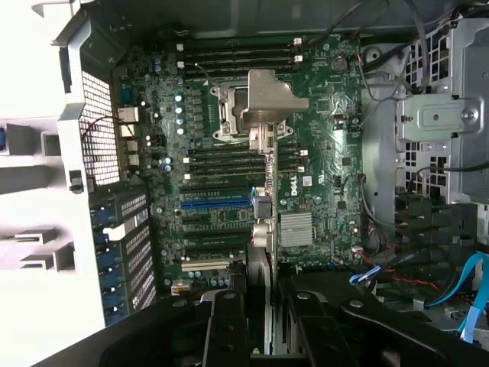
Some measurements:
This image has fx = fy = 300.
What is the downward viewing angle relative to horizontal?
approximately 84 deg
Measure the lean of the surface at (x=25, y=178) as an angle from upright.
approximately 4 deg
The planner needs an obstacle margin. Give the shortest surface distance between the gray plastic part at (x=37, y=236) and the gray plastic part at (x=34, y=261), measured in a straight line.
approximately 2 centimeters
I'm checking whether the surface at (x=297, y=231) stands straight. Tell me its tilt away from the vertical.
approximately 89 deg
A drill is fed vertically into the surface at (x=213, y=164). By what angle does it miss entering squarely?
approximately 3 deg
